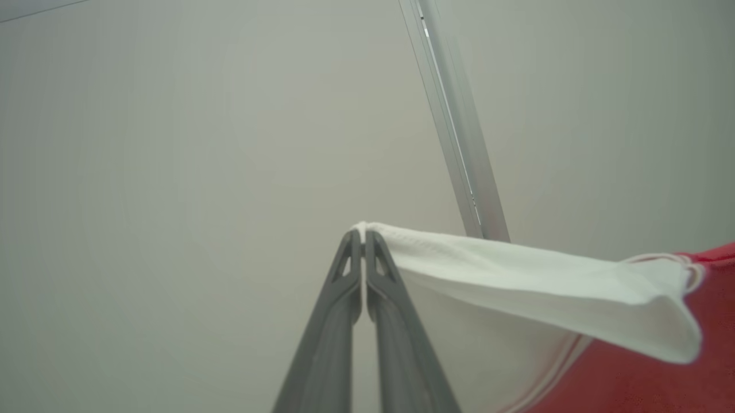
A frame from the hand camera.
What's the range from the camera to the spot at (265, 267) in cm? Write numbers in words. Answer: Forty-one centimetres.
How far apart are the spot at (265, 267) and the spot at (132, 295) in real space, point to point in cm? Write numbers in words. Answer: Eighteen centimetres.
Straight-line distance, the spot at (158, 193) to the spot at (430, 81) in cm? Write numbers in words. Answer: Forty-one centimetres.
